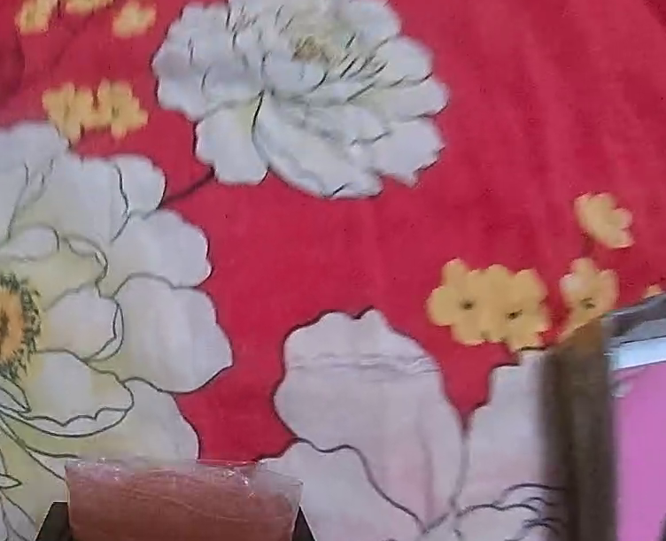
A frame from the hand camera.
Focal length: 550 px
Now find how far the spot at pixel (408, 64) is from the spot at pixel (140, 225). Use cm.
Around 12.3 cm, point to point.
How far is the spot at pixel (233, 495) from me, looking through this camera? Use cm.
9.5 cm, roughly.
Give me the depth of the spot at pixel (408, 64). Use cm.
20.9 cm from the camera.
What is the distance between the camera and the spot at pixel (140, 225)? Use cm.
That's 19.0 cm.
